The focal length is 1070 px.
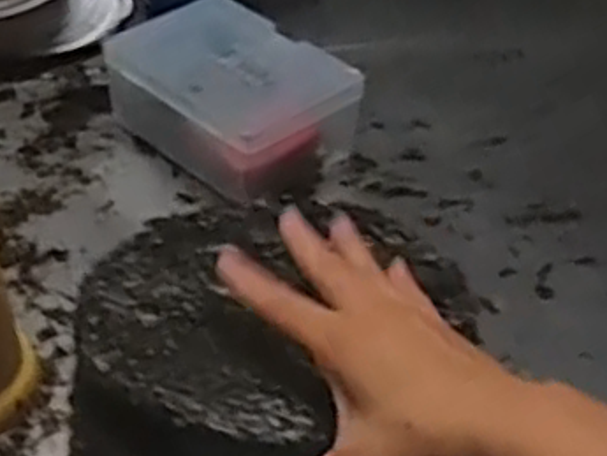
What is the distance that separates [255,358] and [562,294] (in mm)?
300

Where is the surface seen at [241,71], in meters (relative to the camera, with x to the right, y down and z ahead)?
(-0.048, -0.121, 0.824)

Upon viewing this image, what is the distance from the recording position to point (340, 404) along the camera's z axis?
0.463 meters

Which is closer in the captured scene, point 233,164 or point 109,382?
point 109,382

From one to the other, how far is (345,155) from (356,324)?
1.347 feet

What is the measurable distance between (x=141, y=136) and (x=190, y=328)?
34.8cm

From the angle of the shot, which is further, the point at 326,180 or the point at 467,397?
the point at 326,180

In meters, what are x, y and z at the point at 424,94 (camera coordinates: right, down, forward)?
(0.106, -0.117, 0.936)

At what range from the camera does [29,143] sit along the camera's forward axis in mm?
849

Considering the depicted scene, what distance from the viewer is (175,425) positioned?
1.585 feet

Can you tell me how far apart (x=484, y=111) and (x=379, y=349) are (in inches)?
20.98

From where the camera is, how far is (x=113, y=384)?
0.498 metres

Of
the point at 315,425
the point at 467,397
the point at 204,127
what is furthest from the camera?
the point at 204,127

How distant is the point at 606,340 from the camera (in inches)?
27.94

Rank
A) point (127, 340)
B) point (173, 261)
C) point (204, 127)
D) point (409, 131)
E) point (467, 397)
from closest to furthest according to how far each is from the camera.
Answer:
1. point (467, 397)
2. point (127, 340)
3. point (173, 261)
4. point (204, 127)
5. point (409, 131)

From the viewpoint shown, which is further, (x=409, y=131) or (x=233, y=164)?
(x=409, y=131)

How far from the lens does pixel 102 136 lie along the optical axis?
0.864 m

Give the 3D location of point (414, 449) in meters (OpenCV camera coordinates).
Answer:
(0.044, 0.088, 0.425)

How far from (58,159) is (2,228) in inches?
3.66

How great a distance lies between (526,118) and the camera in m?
0.944

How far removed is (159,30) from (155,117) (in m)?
0.081

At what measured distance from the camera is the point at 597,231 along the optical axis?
790 mm

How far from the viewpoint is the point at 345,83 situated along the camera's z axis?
0.821 m
